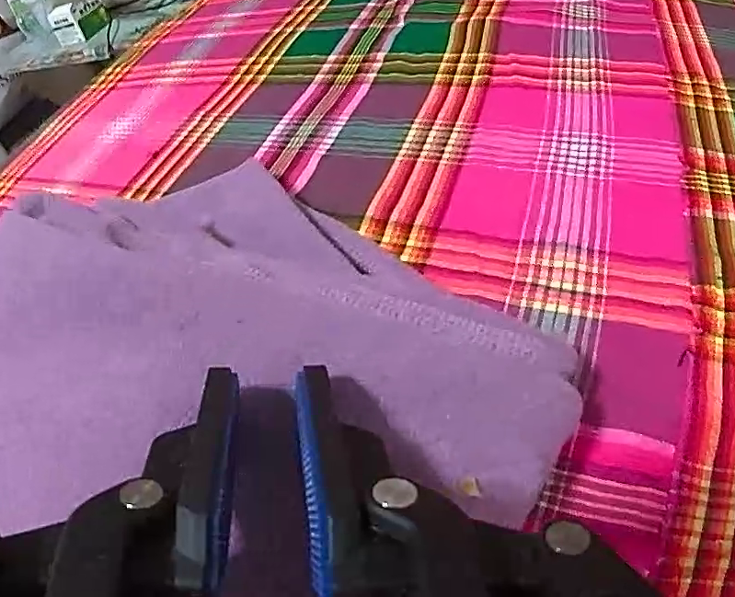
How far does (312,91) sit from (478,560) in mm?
289

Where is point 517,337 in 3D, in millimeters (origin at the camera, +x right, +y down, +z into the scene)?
(41, 11, 150)

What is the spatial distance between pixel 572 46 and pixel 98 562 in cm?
31.9

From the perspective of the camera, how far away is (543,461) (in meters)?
0.13

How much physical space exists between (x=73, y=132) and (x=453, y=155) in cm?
27.4

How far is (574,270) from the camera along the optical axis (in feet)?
0.62

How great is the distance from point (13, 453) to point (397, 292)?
131 millimetres

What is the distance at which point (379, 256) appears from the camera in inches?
7.73

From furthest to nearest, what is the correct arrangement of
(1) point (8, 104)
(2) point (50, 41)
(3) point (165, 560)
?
(1) point (8, 104)
(2) point (50, 41)
(3) point (165, 560)

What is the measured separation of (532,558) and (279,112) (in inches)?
10.85

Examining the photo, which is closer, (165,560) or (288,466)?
(165,560)

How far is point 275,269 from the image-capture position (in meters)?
0.18

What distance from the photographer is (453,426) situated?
13.4 centimetres

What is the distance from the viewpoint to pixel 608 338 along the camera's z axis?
17.0cm

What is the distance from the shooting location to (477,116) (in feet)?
0.85

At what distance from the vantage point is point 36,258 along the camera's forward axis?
0.18 m

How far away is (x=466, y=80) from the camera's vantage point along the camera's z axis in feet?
0.92

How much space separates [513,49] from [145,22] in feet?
2.80

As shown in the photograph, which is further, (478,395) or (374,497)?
(478,395)

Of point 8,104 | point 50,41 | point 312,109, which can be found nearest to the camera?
point 312,109

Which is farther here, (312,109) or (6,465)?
(312,109)

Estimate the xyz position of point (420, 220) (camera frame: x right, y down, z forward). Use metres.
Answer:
(0.021, -0.030, 0.221)

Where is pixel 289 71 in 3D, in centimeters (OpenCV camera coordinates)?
(-4.7, -14.2, 33.2)
